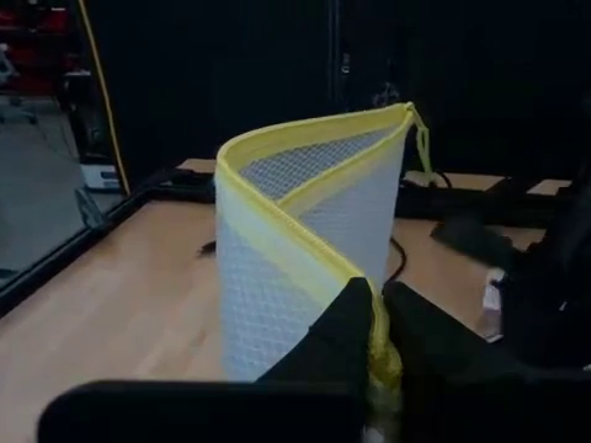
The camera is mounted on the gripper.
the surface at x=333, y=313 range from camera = 0.08 m.
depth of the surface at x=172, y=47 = 1.28 m.
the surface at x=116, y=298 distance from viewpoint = 0.44 m.
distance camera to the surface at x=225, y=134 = 1.35 m.
